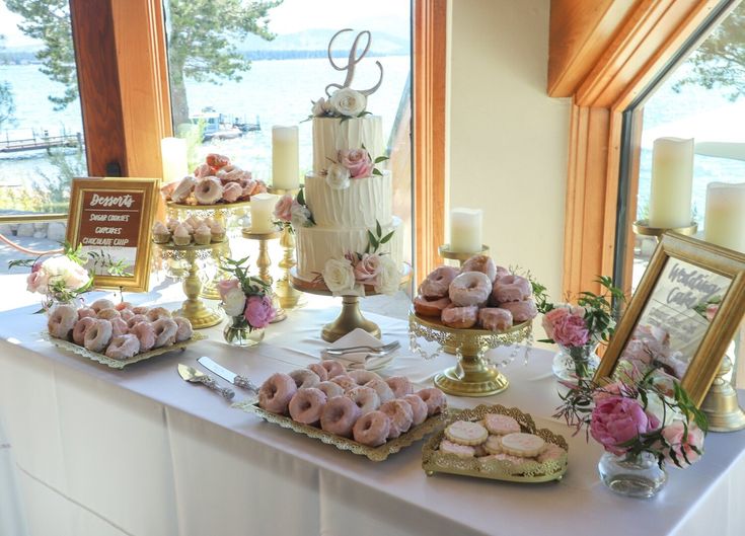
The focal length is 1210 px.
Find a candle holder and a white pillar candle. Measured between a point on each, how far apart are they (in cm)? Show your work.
Candle holder: pixel (266, 265), depth ~ 300.1 cm
White pillar candle: pixel (671, 182), depth ~ 228.6 cm
Gap in the image plane ~ 84.3 cm
Depth gap = 300.1 - 228.6 = 71.5 cm
Straight-line distance = sqrt(gap in the image plane**2 + depth gap**2) = sqrt(84.3**2 + 71.5**2) = 110.5 cm
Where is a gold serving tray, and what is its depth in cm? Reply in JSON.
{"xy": [348, 442], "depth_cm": 209.4}
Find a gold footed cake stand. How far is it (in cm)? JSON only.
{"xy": [467, 355], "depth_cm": 238.5}
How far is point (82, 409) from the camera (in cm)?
256.9
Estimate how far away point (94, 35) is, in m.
3.905
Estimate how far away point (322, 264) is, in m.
2.653
